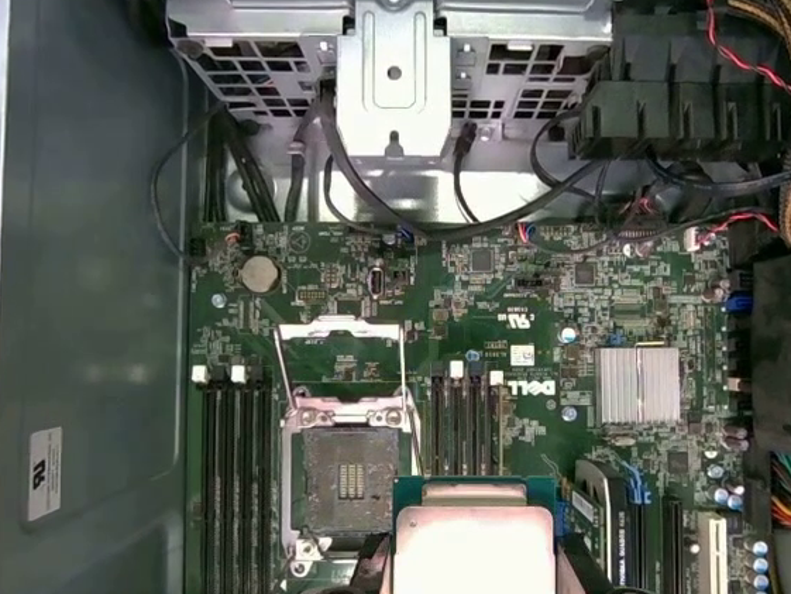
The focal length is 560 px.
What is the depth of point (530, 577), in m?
0.148
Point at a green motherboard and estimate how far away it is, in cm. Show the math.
Position in the image: (530, 342)
Opposite edges: (187, 415), (726, 425)
Span in the image = √((726 − 187)² + (425 − 415)²) = 539 px
Real span ≈ 30.0 cm
Depth = focal length × real span ÷ span in the image = 560 × 30.0 ÷ 539 = 31.2 cm
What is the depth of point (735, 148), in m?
0.259
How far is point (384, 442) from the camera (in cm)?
30.7
